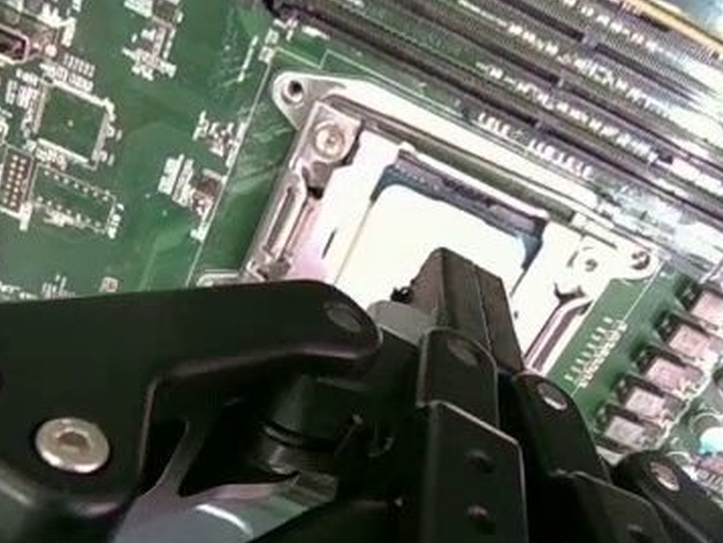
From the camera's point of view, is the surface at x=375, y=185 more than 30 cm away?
No
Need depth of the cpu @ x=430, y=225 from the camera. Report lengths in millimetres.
It's about 195 mm away.
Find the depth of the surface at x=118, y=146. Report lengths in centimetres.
20.2 cm from the camera.
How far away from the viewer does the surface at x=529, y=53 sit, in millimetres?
Depth: 182 mm.
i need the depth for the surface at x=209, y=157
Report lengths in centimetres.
Roughly 20.1 cm.
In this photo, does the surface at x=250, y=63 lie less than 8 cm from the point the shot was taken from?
No
